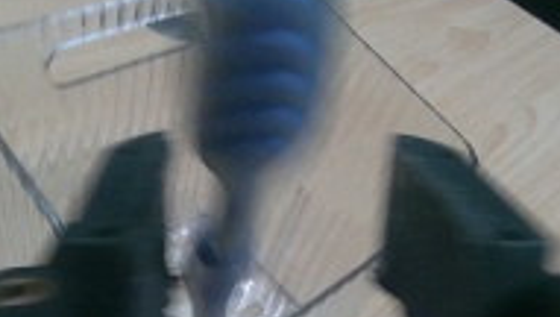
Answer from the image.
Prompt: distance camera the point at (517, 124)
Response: 15.2 inches.

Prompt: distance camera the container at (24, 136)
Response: 6.8 inches.

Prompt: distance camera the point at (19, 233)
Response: 5.6 inches.

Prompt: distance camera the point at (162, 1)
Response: 7.1 inches.

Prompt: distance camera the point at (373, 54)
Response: 7.5 inches.

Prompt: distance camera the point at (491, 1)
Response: 19.3 inches.

